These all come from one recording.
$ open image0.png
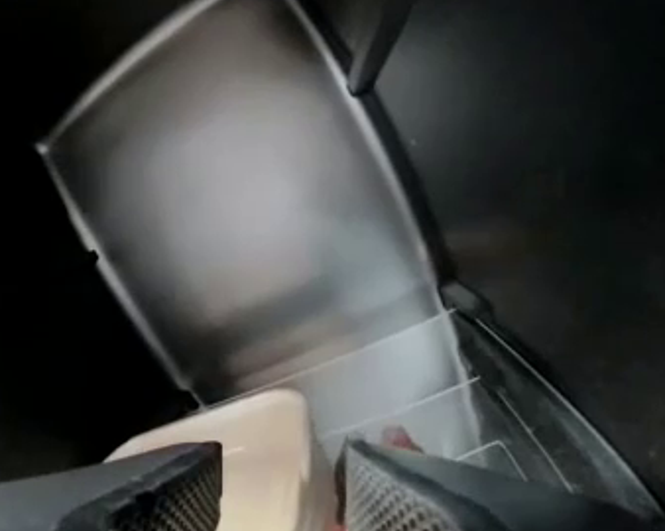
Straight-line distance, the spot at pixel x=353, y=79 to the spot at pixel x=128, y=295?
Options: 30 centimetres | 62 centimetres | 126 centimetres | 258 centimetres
30 centimetres

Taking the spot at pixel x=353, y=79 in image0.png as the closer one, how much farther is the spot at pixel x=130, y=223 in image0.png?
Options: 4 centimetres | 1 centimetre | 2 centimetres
4 centimetres

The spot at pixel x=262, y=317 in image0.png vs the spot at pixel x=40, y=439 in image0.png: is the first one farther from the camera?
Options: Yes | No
Yes

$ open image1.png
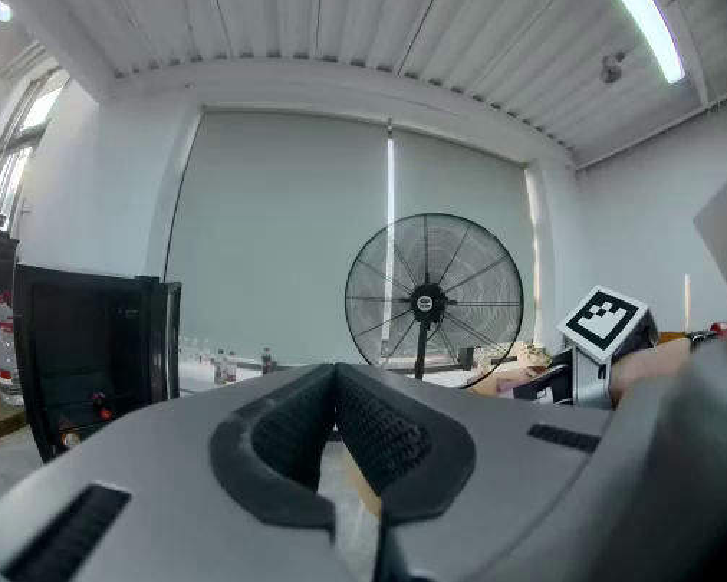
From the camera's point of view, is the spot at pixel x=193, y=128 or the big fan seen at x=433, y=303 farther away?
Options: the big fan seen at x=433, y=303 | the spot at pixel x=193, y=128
the spot at pixel x=193, y=128

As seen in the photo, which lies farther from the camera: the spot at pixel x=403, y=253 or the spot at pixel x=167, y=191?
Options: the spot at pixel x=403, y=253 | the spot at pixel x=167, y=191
the spot at pixel x=167, y=191

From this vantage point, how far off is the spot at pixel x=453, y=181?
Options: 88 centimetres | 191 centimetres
191 centimetres

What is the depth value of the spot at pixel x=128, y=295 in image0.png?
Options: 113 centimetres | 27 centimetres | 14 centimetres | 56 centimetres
27 centimetres

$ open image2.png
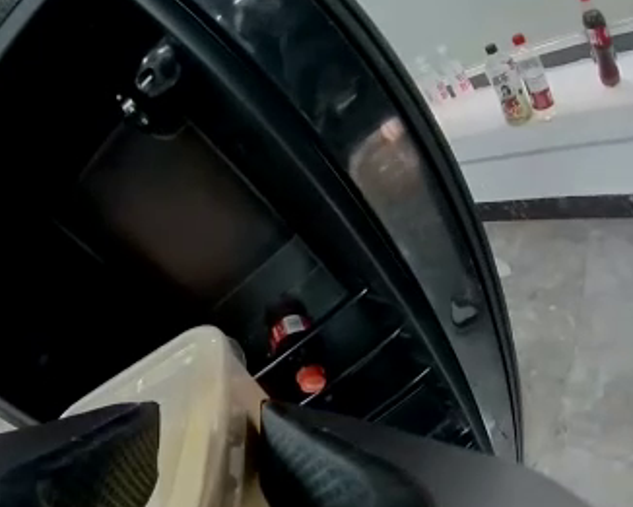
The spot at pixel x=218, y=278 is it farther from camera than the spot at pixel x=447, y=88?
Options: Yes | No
No

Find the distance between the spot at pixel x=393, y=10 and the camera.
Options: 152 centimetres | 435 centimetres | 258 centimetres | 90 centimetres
90 centimetres

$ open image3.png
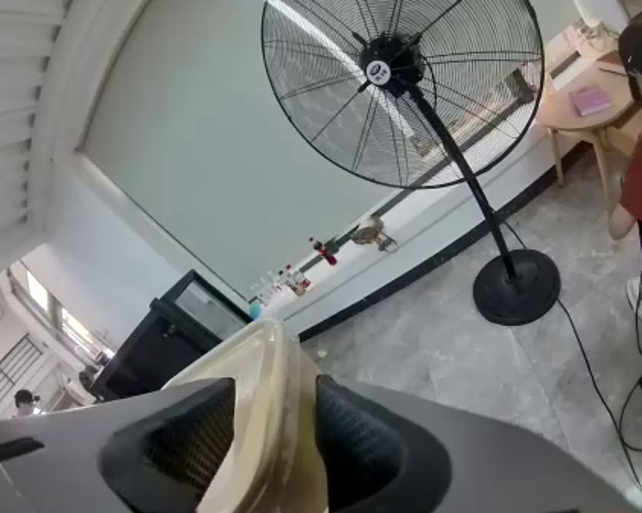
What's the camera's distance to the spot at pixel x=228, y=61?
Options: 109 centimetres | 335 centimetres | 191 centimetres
109 centimetres

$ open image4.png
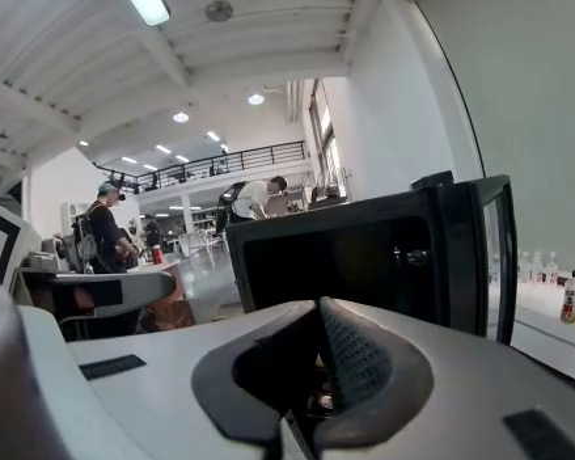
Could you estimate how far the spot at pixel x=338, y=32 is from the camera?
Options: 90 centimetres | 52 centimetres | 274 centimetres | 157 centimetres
157 centimetres

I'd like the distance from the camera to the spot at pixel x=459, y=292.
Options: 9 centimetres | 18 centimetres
18 centimetres

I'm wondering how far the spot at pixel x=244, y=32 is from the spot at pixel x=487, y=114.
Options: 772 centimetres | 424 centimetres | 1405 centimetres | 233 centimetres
233 centimetres

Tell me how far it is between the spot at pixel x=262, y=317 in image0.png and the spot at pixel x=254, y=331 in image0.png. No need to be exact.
2 centimetres

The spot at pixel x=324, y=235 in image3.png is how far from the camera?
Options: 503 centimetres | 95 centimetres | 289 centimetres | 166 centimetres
166 centimetres

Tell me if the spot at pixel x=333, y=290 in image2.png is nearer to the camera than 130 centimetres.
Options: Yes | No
Yes

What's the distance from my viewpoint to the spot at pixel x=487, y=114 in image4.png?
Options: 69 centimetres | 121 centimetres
69 centimetres

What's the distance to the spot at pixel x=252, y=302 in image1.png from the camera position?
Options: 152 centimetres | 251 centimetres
152 centimetres

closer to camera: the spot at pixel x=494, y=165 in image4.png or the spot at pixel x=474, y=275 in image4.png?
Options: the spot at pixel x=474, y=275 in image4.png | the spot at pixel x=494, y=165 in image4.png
the spot at pixel x=474, y=275 in image4.png

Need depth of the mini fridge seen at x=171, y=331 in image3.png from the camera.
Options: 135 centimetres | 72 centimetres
72 centimetres

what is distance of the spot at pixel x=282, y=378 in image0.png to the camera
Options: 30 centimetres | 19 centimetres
30 centimetres

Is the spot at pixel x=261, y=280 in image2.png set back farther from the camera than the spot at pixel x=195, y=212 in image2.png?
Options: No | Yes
Yes

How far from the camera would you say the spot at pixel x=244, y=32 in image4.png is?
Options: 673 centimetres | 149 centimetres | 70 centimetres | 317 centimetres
149 centimetres

